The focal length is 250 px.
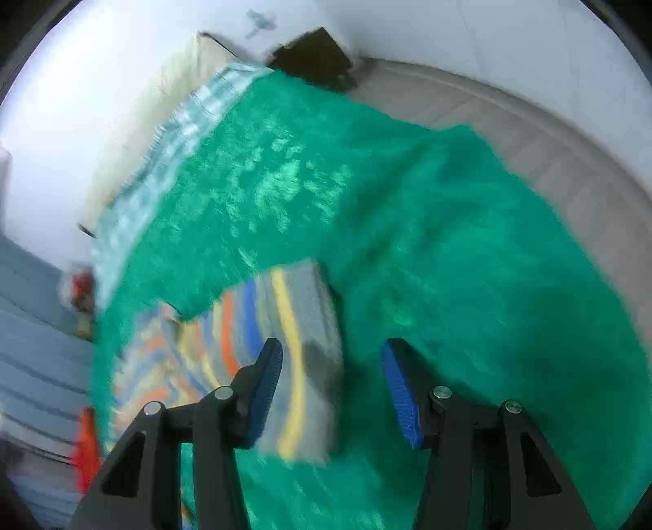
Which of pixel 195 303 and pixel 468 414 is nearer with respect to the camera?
pixel 468 414

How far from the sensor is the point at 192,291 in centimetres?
28.4

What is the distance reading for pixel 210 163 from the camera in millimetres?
475

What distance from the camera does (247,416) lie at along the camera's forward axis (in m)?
0.068

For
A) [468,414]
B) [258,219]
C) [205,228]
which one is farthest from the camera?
[205,228]

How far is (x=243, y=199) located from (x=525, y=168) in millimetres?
770

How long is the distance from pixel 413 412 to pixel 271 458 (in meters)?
0.129

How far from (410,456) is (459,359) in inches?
2.18

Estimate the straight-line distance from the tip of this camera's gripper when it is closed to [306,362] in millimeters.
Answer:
21

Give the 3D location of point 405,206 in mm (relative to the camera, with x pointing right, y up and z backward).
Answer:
(44, 41, -134)

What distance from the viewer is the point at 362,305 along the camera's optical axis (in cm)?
13.4

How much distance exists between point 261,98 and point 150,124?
1104mm

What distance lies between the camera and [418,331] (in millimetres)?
113

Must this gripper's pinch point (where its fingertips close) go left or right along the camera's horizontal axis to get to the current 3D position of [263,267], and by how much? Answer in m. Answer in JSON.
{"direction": "left", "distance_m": 0.054}

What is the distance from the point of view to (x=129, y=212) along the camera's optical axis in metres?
1.073

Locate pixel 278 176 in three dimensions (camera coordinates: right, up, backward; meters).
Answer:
(-0.050, 0.102, -0.232)

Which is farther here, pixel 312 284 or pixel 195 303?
pixel 195 303

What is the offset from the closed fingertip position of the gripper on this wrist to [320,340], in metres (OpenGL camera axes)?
(-0.005, 0.002, -0.010)

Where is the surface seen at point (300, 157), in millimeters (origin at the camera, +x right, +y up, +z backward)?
(-27, 115, -218)

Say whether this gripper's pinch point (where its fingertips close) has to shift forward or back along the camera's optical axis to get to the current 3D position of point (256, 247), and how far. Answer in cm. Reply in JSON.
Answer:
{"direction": "forward", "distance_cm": 8.6}

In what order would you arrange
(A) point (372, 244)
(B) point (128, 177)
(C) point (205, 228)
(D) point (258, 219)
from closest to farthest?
(A) point (372, 244) → (D) point (258, 219) → (C) point (205, 228) → (B) point (128, 177)

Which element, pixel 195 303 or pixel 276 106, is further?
pixel 276 106

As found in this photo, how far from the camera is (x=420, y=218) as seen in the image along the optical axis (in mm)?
127

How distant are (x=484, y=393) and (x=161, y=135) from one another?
155.6 centimetres

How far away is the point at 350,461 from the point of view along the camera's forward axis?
112 mm

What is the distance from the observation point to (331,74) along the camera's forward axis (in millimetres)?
1063

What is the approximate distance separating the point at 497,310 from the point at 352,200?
108 millimetres
